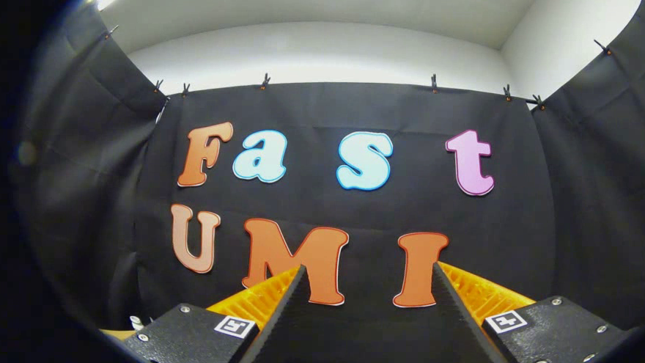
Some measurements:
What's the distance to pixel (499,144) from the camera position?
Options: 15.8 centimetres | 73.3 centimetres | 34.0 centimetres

73.3 centimetres

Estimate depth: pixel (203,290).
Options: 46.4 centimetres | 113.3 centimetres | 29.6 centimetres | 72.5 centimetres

72.5 centimetres

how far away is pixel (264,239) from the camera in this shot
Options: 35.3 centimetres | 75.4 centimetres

75.4 centimetres

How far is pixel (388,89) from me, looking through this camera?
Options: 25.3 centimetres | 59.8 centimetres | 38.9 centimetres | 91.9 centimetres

91.9 centimetres

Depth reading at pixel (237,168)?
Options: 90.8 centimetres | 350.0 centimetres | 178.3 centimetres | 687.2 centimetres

90.8 centimetres

